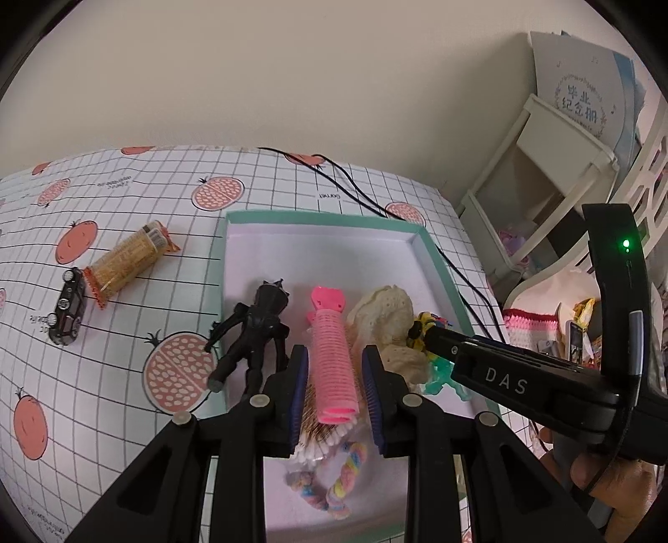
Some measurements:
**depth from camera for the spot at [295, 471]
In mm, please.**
131

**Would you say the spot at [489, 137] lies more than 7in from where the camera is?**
Yes

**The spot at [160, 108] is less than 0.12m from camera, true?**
No

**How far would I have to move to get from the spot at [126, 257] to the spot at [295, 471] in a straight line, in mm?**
218

